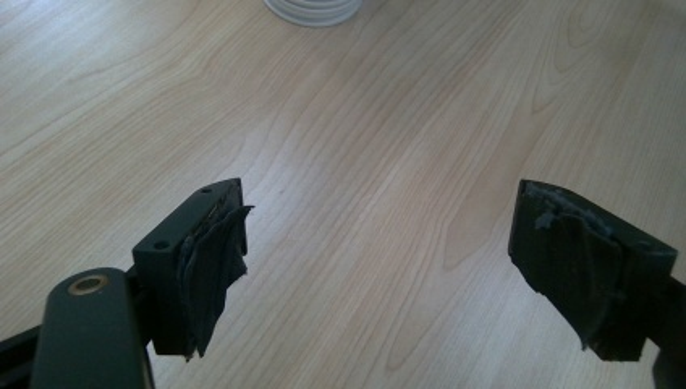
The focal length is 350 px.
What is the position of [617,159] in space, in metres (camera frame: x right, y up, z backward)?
(0.181, 0.023, -0.231)

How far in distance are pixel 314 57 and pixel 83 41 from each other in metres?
0.133

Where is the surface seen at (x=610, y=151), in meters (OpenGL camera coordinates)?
(0.178, 0.029, -0.232)

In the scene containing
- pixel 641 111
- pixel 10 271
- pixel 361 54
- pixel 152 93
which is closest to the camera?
pixel 10 271

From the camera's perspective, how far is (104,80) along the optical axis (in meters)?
0.194

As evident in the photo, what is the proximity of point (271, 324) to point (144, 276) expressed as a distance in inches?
4.39

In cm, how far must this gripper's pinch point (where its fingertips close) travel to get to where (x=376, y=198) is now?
8.2

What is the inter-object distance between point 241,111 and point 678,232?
278 millimetres

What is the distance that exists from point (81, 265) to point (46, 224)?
0.027 metres

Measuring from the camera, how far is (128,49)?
8.00 inches

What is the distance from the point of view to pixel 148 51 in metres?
0.205

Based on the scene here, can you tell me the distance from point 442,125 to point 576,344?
141 mm

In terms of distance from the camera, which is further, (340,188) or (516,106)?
(516,106)

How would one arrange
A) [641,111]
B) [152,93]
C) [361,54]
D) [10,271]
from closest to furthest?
[10,271], [152,93], [361,54], [641,111]

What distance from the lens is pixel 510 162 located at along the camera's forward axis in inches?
8.52

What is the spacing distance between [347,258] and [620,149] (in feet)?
0.662

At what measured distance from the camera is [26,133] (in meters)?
0.178

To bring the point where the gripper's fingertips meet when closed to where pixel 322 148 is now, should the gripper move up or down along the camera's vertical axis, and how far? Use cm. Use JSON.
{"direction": "up", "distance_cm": 3.4}

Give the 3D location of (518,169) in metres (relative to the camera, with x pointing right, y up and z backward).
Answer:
(0.108, 0.016, -0.216)

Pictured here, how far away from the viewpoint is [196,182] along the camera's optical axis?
183 millimetres

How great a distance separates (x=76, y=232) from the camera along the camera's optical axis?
0.166 metres

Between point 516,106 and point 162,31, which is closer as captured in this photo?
point 162,31

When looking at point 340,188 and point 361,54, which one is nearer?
point 340,188

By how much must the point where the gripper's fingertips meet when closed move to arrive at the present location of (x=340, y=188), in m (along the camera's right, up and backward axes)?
(-0.011, 0.011, -0.080)

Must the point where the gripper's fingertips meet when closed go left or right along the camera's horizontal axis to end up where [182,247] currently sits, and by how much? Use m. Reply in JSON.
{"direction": "left", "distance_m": 0.040}

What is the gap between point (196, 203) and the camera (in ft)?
0.261

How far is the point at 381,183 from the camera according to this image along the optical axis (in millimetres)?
198
